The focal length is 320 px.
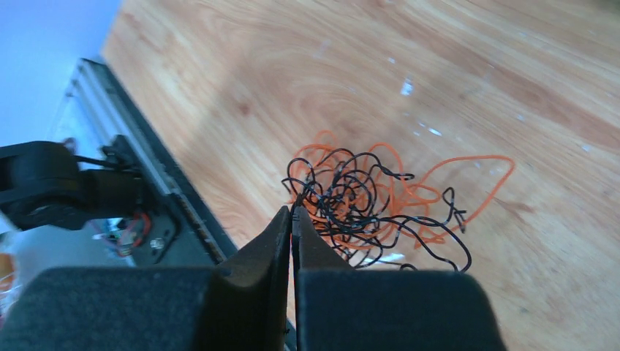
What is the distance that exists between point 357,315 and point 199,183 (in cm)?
36.6

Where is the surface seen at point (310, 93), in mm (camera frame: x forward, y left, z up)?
(297, -3, 75)

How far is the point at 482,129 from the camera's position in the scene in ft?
0.72

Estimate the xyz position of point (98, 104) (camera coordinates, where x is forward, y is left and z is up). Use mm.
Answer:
(521, 349, 116)

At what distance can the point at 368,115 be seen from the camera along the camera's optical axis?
265 millimetres

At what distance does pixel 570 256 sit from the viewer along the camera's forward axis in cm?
18.9

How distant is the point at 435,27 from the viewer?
0.24 m

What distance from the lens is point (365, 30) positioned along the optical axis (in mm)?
271

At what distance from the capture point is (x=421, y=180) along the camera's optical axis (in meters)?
0.24

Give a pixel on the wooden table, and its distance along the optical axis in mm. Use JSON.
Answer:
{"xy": [512, 73], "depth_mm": 211}

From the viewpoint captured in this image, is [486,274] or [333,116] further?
[333,116]

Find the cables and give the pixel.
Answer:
(369, 198)

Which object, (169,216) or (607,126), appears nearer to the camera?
(607,126)

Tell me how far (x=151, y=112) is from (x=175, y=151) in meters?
0.08

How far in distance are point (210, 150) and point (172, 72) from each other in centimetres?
13.6

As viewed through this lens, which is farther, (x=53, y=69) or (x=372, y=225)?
(x=53, y=69)

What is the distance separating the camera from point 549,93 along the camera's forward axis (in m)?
0.20

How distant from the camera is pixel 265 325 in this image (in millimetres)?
57

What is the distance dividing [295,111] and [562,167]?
0.694ft
